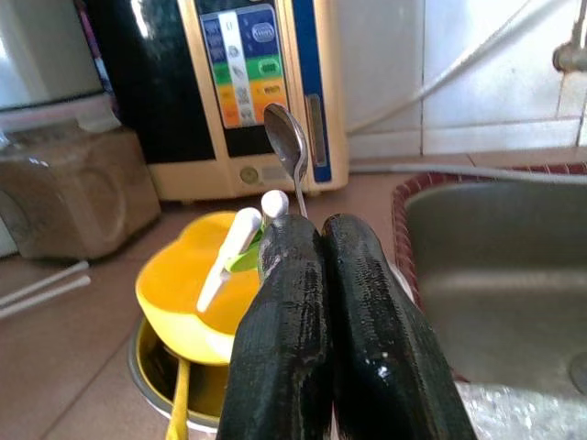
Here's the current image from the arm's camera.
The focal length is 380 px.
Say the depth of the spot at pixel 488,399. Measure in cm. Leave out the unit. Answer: 14.7
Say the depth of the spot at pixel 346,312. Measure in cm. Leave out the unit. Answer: 6.4
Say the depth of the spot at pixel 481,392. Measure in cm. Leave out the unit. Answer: 15.0
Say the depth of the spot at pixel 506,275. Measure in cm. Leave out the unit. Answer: 46.5
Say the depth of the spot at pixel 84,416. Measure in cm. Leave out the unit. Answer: 20.0
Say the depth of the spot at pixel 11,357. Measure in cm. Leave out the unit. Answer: 25.3
